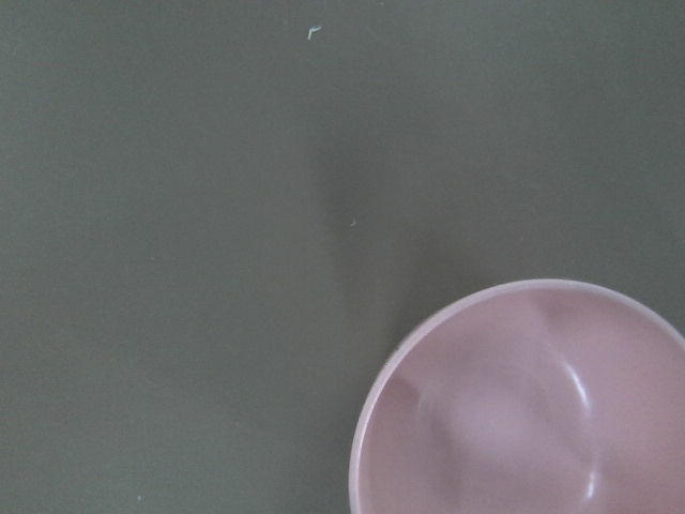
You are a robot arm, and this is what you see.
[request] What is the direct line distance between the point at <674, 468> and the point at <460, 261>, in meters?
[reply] 0.115 m
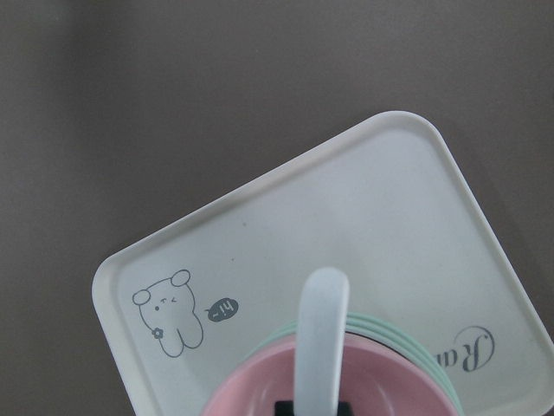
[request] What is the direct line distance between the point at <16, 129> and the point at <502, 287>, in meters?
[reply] 0.434 m
